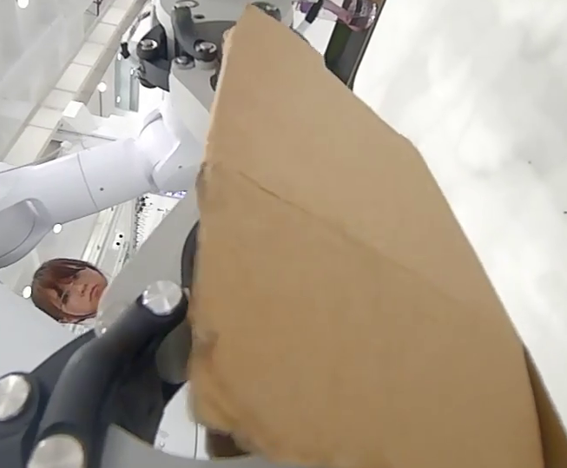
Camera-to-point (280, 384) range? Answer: 0.067 metres
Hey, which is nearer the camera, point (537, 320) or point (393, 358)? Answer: Point (393, 358)
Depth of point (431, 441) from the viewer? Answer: 0.074 metres
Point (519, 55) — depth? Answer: 0.285 metres
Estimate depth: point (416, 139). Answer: 0.415 metres
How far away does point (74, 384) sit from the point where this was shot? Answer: 0.066 metres
